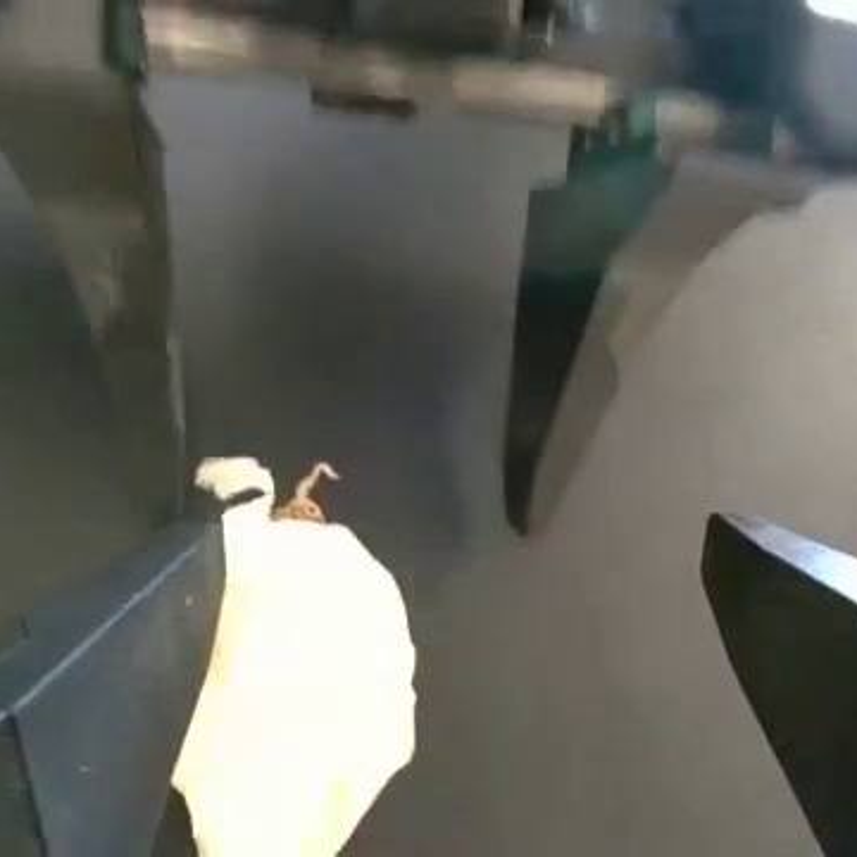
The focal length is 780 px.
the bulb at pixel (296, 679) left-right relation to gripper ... left
